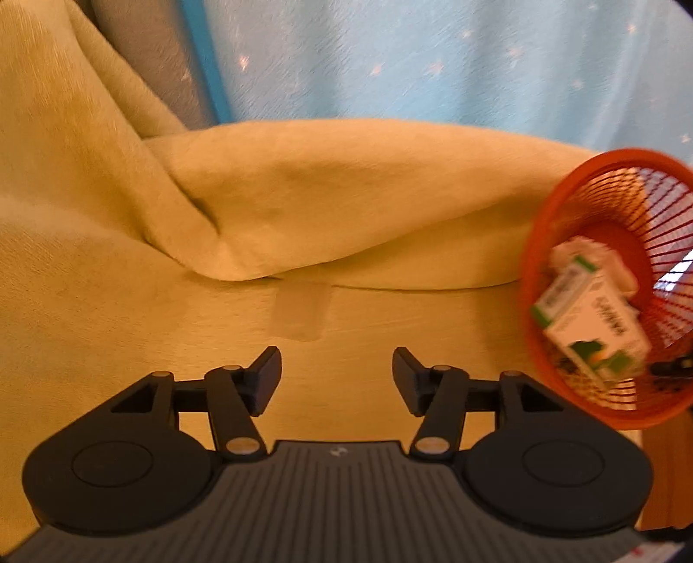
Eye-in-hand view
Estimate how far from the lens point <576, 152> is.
approx. 22.9 cm
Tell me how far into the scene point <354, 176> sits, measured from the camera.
approx. 23.9 cm
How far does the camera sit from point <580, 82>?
approx. 29.2 cm
